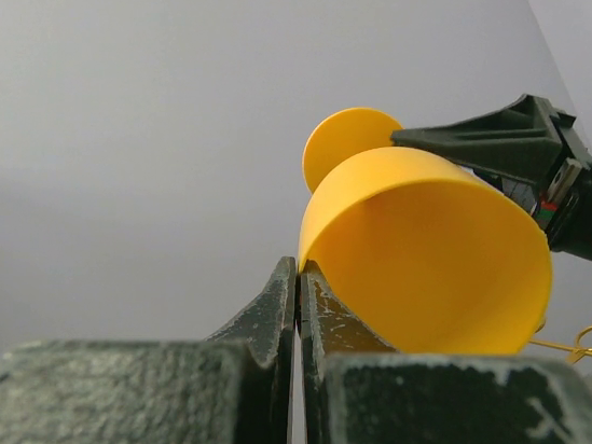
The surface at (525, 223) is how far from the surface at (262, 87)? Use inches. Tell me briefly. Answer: My estimate is 26.2 inches.
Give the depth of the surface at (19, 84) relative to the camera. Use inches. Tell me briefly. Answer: Its depth is about 25.8 inches.
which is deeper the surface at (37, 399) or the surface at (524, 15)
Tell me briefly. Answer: The farther one is the surface at (524, 15).
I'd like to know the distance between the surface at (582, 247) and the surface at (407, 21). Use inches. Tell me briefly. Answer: 28.4 inches
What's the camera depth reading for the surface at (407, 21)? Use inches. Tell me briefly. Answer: It's roughly 32.3 inches from the lens.
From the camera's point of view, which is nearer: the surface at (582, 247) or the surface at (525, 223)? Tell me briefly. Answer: Going with the surface at (525, 223).
